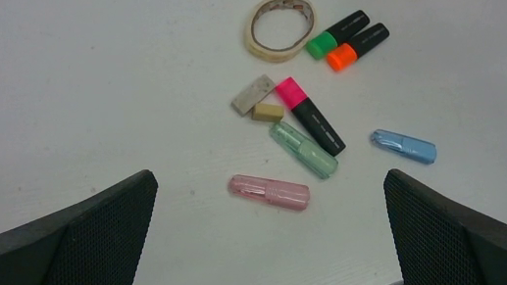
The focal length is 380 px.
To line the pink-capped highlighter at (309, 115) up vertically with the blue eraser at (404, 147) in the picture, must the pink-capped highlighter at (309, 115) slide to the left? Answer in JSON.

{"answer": "no"}

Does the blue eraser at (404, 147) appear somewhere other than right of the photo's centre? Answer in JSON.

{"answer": "no"}

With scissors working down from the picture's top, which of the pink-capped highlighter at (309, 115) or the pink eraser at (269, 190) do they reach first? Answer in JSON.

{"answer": "the pink-capped highlighter"}

